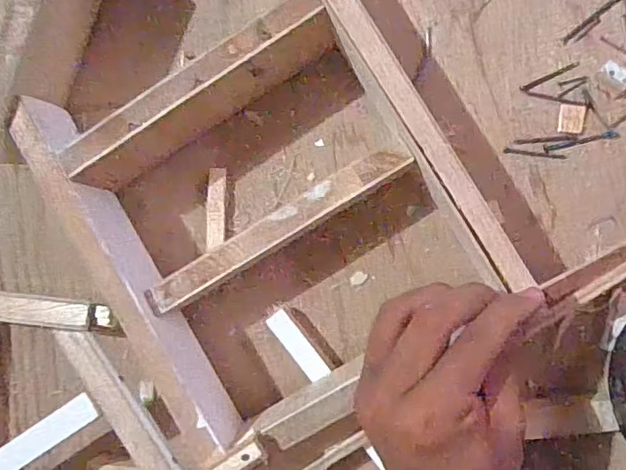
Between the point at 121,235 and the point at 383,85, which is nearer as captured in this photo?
the point at 383,85

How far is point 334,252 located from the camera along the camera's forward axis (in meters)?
0.379

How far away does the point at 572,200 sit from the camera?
360 mm

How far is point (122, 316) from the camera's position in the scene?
336mm

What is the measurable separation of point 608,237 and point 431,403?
0.605 feet

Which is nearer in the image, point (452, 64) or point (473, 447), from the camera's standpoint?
point (473, 447)

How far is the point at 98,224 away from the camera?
340 mm

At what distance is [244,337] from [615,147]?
0.897 ft

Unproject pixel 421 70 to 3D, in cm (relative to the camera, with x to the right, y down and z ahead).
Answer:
(7.1, -10.8, 36.4)

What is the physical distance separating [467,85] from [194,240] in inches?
8.33

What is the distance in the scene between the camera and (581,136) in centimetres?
35.7

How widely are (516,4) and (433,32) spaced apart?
0.177ft

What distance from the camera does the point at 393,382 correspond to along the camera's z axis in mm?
271

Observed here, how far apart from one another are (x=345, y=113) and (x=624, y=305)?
219mm

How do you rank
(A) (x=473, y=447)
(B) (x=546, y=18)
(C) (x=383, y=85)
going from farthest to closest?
(B) (x=546, y=18) > (C) (x=383, y=85) > (A) (x=473, y=447)

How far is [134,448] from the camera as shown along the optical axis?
335 mm

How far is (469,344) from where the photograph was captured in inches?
10.49

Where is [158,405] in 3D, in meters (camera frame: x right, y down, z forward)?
(-0.094, 0.104, 0.339)

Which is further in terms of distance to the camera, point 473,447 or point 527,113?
point 527,113

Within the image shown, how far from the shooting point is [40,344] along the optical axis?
0.412 m

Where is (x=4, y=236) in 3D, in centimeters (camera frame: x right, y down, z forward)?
(-22.2, 0.1, 40.2)

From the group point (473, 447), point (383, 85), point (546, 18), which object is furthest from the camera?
point (546, 18)

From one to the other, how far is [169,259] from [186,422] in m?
0.113
